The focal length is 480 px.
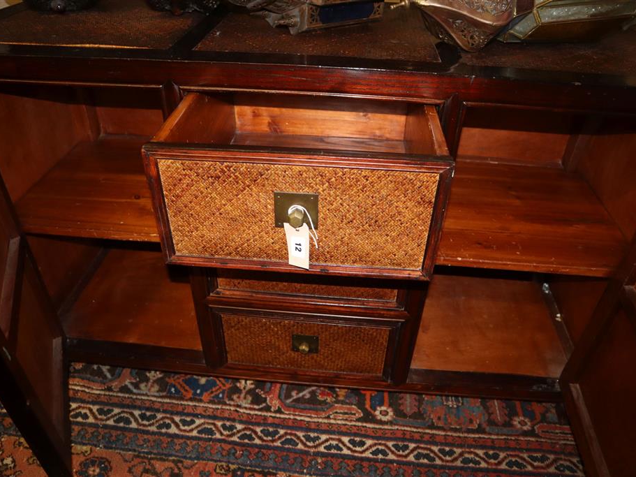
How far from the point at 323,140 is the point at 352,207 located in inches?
20.0

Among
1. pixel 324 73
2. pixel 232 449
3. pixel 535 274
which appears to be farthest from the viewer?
pixel 535 274

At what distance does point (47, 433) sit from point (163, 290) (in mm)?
507

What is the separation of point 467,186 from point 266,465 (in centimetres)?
79

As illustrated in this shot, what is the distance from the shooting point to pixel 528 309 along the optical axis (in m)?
1.33

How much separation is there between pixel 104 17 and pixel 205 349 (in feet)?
2.43

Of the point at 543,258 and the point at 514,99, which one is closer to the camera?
the point at 514,99

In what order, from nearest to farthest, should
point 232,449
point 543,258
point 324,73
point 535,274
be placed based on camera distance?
1. point 324,73
2. point 543,258
3. point 232,449
4. point 535,274

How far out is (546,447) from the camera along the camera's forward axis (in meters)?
1.12

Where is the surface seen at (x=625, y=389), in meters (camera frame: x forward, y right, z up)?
(0.85, 0.54, -0.27)

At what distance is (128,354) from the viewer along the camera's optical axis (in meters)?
1.17

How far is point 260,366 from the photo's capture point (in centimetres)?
116

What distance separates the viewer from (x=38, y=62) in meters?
0.81

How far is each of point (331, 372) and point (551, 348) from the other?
550 mm

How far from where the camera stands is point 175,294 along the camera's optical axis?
1.34 meters

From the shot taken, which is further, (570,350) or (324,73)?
(570,350)

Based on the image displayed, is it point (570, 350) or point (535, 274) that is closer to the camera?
point (570, 350)

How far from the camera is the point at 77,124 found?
129cm

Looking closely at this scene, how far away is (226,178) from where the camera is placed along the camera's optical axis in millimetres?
694

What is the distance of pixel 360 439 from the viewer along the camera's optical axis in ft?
3.72

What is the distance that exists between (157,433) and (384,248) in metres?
0.76

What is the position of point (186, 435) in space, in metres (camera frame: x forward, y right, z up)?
(1.13, -0.31, -0.46)

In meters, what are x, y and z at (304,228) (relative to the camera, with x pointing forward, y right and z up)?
(0.73, -0.02, 0.02)
